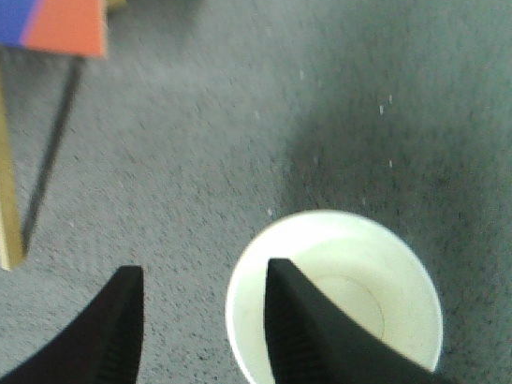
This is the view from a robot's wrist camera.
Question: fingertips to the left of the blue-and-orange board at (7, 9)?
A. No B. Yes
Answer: A

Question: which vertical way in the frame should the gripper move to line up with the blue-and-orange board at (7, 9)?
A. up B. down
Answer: A

